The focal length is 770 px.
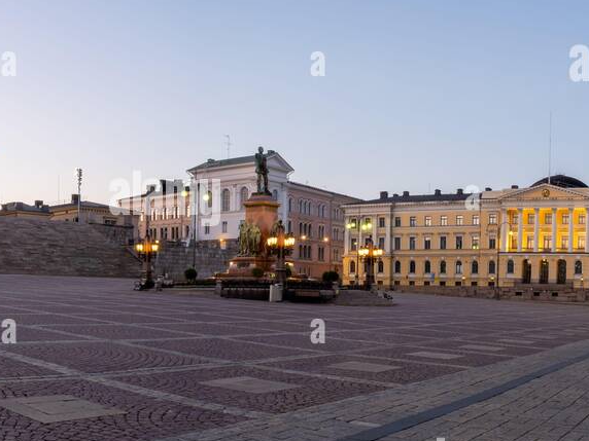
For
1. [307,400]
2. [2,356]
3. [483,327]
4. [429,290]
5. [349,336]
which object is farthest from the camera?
[429,290]

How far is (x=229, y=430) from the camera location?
22.5 feet

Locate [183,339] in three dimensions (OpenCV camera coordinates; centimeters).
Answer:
(-217, 235, 1494)

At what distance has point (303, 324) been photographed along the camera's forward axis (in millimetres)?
21410

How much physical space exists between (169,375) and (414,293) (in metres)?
60.4

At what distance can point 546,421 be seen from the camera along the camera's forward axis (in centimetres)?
812

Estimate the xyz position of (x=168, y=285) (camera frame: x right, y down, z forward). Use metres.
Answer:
(-6.77, 3.48, 40.79)

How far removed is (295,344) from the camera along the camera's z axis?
15.3 m

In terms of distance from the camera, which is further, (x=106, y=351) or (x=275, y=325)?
(x=275, y=325)

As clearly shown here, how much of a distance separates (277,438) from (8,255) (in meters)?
54.8

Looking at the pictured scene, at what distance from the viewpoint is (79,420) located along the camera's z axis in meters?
6.88

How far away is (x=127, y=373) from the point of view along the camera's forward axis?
32.7 feet

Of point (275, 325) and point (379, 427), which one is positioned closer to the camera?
point (379, 427)

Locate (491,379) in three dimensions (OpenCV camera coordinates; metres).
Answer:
(2.70, 2.24, 11.30)

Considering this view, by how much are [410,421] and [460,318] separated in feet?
73.2

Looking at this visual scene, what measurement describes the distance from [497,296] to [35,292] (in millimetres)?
46318

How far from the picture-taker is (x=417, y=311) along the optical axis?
33.0m

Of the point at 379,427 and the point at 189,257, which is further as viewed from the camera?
the point at 189,257

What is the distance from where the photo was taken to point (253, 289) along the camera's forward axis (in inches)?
1392

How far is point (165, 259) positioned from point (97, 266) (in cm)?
731

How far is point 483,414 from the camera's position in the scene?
8.40 meters

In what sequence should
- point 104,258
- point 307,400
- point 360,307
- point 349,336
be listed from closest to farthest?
point 307,400 → point 349,336 → point 360,307 → point 104,258

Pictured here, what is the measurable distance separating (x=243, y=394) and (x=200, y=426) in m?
1.96
